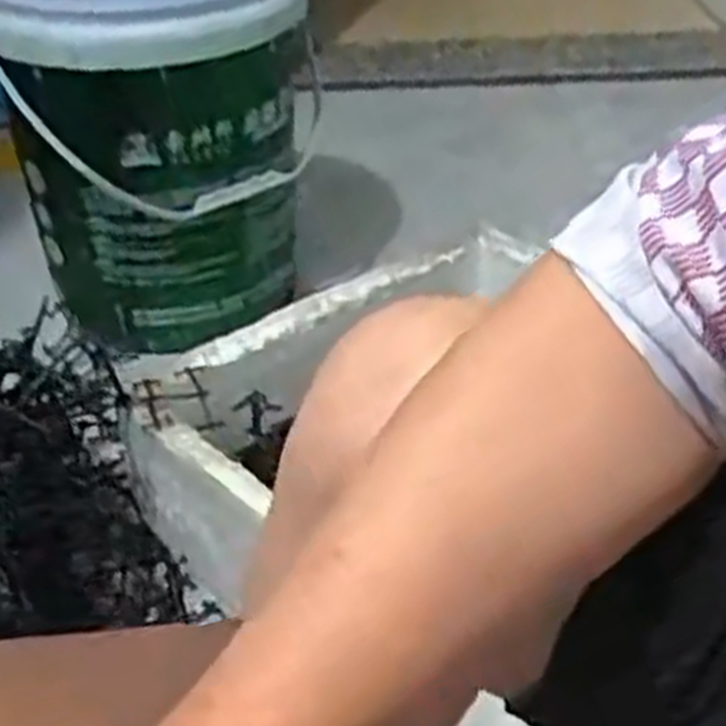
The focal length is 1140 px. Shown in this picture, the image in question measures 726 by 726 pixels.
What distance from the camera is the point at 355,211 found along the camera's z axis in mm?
1257

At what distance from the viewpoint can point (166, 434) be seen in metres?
0.857

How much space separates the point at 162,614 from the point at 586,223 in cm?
62.9

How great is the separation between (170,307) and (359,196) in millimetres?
246

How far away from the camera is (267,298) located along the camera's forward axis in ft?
3.951

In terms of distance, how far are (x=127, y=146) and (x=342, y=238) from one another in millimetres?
287

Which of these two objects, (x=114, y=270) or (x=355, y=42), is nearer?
(x=114, y=270)

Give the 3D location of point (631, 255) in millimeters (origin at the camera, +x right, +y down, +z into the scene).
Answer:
(74, -29, 319)

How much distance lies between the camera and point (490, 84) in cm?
173.3

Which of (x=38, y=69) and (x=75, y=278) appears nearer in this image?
(x=38, y=69)

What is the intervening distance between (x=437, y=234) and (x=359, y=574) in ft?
3.921

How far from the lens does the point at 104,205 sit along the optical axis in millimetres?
1096

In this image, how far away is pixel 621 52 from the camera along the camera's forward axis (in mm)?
1795

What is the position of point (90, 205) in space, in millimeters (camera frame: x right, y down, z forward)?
(-257, -147, 1097)

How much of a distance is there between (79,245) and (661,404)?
0.892m

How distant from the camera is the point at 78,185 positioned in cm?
108.7

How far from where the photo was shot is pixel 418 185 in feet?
4.746

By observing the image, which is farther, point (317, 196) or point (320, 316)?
point (317, 196)

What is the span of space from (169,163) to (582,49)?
0.954 meters

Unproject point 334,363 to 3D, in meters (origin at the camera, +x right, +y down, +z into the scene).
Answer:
(-0.010, 0.000, 0.411)

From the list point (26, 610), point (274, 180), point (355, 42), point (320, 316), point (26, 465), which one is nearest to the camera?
point (26, 610)

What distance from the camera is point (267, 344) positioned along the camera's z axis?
0.952m

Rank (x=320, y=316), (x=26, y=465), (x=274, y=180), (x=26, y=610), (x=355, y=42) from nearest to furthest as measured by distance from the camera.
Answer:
(x=26, y=610), (x=26, y=465), (x=320, y=316), (x=274, y=180), (x=355, y=42)
